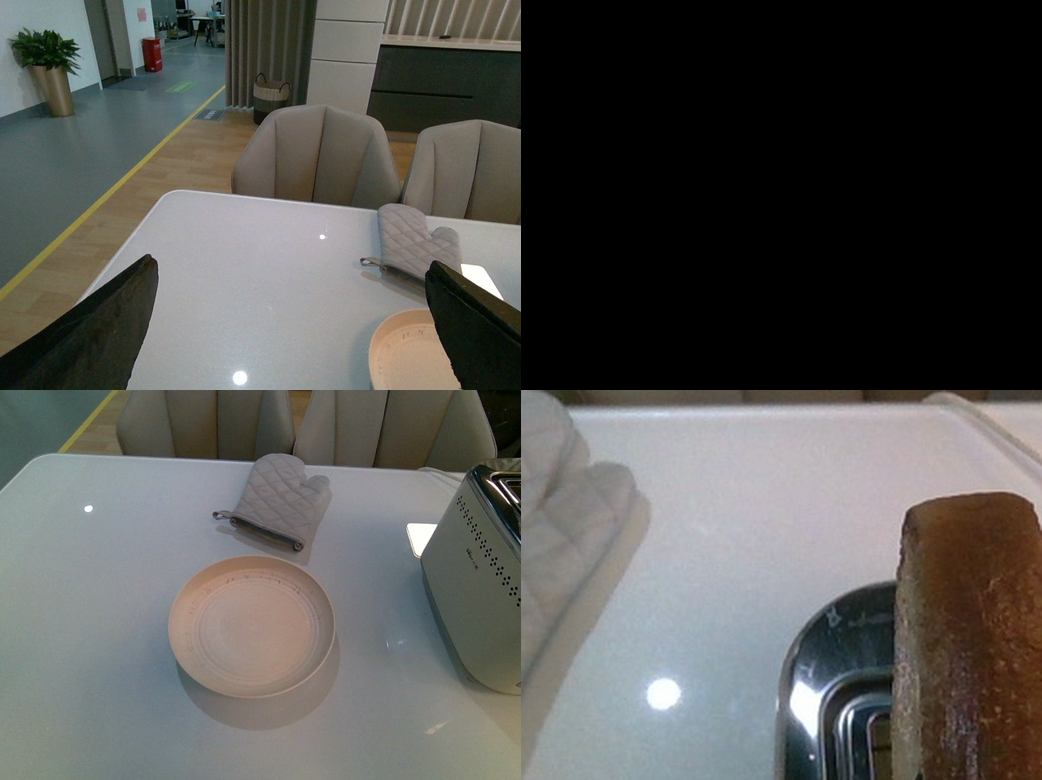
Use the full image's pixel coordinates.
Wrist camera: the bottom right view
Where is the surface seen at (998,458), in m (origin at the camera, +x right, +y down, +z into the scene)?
(0.162, -0.095, 0.557)

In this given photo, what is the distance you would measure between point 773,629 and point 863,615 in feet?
0.737

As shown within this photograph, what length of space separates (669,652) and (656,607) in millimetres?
35

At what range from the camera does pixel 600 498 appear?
1.767 ft

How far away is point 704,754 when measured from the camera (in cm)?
46.1

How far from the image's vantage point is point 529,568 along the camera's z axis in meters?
0.508

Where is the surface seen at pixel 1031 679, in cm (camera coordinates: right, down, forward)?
(2.7, 1.0, 7.9)

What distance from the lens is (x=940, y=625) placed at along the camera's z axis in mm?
86

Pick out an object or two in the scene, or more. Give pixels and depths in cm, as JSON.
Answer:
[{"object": "toaster", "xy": [815, 708], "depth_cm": 26.4}, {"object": "bread", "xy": [981, 646], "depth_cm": 8.2}]

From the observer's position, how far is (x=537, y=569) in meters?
0.507

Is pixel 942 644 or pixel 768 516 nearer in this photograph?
pixel 942 644

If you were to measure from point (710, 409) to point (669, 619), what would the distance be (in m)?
0.189

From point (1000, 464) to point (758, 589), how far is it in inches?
7.96

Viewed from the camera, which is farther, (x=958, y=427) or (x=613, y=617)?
(x=958, y=427)

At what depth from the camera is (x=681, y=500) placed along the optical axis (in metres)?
0.566

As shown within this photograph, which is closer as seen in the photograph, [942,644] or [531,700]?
[942,644]

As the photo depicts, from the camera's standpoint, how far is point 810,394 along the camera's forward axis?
29.67 inches

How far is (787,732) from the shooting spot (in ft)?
0.863
